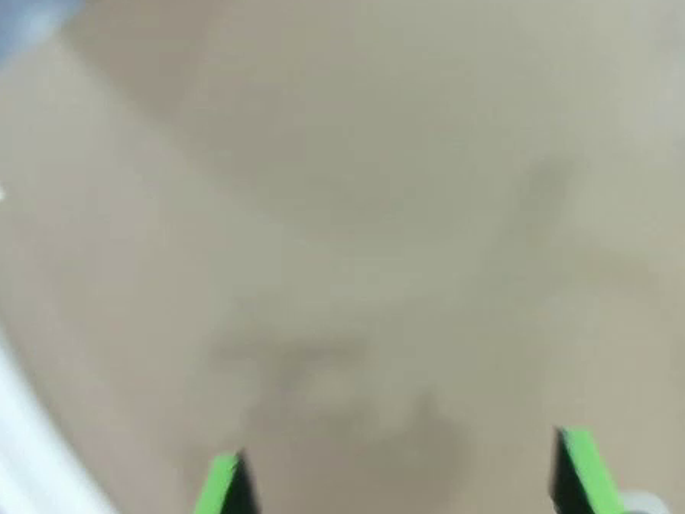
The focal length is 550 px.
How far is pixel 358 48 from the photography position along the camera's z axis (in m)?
0.356

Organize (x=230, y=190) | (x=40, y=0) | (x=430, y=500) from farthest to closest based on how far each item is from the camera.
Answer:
(x=40, y=0), (x=230, y=190), (x=430, y=500)

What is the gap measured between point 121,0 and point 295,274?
24.2cm

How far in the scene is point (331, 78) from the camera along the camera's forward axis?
34.9cm

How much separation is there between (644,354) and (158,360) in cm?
30.6

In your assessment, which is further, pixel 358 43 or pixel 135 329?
pixel 358 43

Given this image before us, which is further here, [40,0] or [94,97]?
[40,0]

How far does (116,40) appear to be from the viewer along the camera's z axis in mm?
348

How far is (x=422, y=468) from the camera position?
0.986ft

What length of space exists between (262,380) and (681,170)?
0.330 m

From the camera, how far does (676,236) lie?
0.346 metres

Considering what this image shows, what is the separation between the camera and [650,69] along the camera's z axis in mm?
374

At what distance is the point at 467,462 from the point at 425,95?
0.232 m

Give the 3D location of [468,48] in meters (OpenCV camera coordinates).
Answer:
(0.086, -0.146, 0.363)

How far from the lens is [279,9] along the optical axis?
360 mm

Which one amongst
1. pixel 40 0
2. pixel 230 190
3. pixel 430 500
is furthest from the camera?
pixel 40 0

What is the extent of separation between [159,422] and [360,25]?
0.285m

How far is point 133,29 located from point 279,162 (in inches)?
5.92

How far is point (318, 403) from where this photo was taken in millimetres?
305

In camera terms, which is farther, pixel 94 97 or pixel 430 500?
pixel 94 97

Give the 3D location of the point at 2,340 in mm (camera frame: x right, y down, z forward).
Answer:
(-207, 48, 292)

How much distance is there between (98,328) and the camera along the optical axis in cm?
30.3

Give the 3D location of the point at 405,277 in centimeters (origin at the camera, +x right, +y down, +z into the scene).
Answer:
(3.7, 1.2, 32.4)
